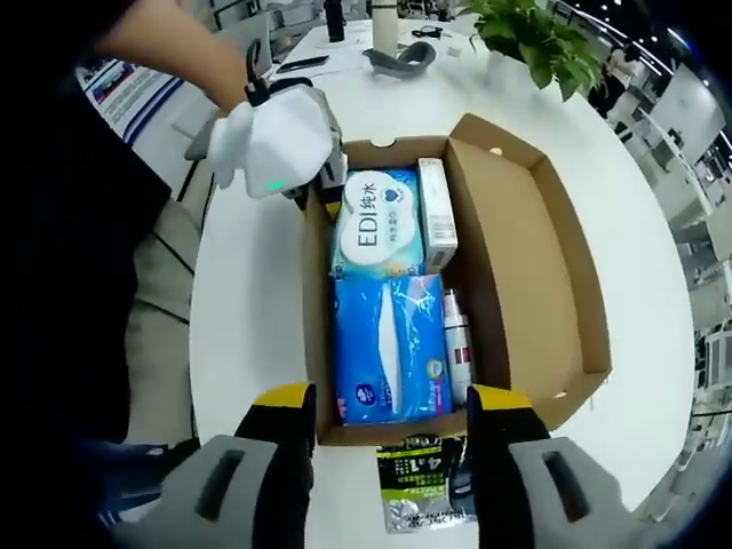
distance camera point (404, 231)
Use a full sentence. The estimated depth of point (404, 231) from the camera is 22.8 centimeters.
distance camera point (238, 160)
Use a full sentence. The estimated depth of point (238, 160) from the camera is 12.5 centimeters.
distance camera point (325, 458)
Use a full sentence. The estimated depth of point (325, 458) from the camera is 21.3 centimeters.
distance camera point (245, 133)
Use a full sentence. The estimated depth of point (245, 133) from the camera is 11.1 centimeters.
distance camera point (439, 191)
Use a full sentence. The estimated depth of point (439, 191) from the camera is 23.8 centimeters.
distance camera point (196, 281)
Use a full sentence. The estimated depth of point (196, 281) from the camera is 27.9 centimeters.
